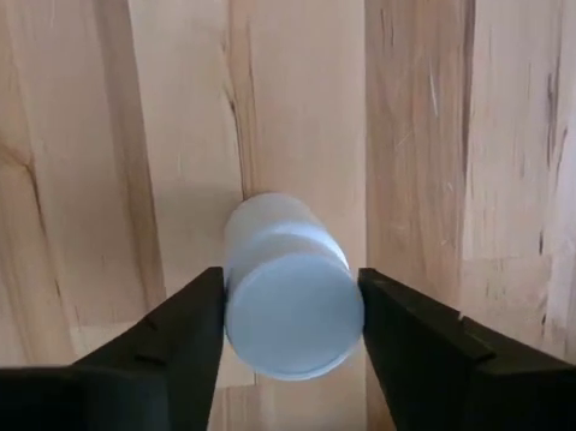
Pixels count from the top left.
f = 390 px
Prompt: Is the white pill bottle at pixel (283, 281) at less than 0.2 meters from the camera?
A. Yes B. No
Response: A

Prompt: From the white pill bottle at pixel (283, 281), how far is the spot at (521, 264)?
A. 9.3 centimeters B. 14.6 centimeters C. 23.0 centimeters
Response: B

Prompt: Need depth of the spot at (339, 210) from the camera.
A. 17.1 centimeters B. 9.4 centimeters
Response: A

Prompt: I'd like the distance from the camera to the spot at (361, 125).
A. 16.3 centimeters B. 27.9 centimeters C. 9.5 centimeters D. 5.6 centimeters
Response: A

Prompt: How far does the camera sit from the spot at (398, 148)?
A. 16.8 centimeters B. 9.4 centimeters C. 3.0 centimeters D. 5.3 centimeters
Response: A

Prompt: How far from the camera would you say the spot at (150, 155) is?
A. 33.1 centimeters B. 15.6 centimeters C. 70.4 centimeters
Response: B

